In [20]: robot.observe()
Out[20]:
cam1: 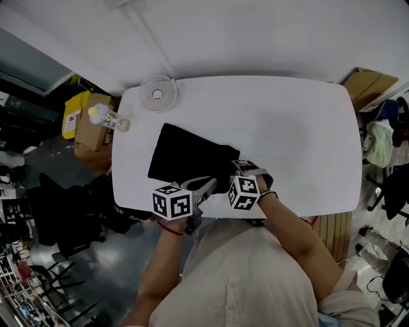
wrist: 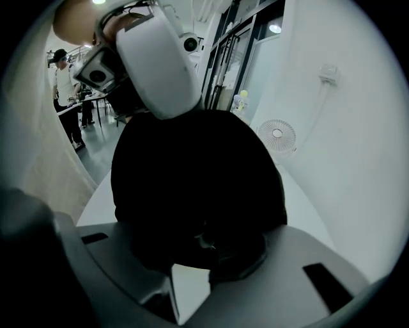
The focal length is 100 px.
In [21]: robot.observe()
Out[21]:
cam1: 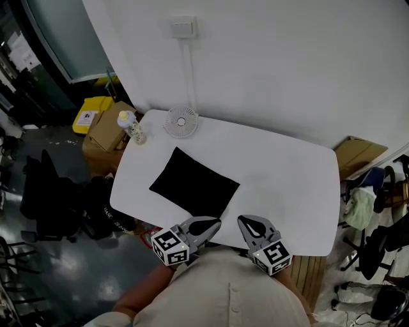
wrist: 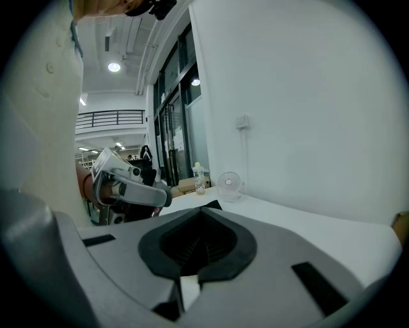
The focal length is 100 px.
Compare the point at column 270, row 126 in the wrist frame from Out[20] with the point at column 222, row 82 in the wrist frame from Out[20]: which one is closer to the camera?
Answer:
point at column 270, row 126 in the wrist frame from Out[20]
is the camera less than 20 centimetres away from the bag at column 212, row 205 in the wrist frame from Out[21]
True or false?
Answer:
False
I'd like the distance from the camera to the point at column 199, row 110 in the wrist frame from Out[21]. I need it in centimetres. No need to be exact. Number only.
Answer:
147
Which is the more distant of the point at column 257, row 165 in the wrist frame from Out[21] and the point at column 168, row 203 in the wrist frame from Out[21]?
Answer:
point at column 257, row 165 in the wrist frame from Out[21]
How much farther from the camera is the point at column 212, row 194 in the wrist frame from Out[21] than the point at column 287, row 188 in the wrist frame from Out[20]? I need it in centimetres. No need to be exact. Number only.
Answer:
44
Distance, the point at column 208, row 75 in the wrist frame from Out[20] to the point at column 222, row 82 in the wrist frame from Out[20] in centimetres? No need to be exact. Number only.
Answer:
135
